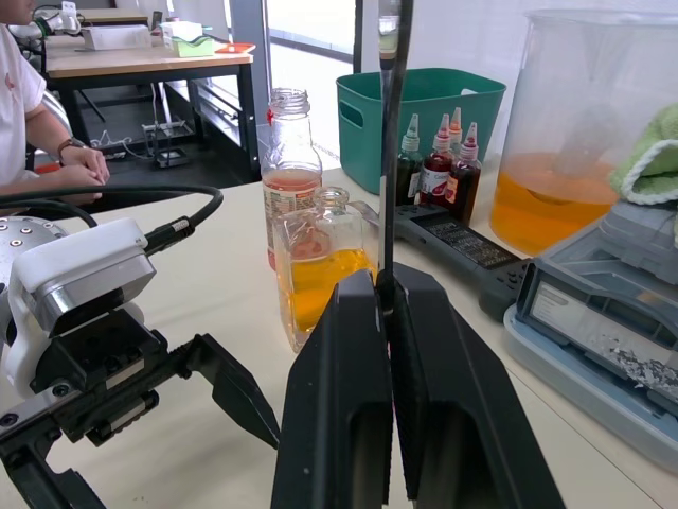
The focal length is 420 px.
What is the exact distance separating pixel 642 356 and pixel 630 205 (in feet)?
0.386

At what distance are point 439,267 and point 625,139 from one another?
228mm

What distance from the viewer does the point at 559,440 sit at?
304 millimetres

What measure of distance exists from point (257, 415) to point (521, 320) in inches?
10.07

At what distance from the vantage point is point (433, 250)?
464 mm

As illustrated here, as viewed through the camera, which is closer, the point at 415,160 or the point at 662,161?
the point at 662,161

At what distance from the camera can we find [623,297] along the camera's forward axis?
0.957 feet

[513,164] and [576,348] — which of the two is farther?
[513,164]

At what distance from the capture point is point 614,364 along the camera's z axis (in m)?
0.308

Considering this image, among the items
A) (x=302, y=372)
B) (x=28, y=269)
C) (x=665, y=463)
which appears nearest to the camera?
(x=302, y=372)

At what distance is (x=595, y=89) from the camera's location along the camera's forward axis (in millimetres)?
398

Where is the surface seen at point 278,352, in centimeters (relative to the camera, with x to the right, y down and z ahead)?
(-5.2, 9.0, 37.0)

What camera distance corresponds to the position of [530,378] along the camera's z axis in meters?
0.351

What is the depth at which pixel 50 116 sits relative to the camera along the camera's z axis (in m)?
1.103

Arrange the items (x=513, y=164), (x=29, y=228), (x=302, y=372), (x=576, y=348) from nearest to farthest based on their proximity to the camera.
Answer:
(x=302, y=372) → (x=29, y=228) → (x=576, y=348) → (x=513, y=164)

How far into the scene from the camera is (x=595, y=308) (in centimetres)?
30.9

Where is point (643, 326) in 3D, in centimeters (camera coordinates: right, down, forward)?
(21.6, 5.3, 28.7)

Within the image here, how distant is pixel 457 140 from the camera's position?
0.544 metres

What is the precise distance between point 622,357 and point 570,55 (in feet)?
0.943

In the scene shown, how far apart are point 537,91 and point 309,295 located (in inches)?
13.11

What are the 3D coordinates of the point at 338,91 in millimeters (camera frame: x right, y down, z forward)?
(3, -240, 625)

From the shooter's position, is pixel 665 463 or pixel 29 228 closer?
pixel 29 228

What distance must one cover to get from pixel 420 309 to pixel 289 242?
0.852ft
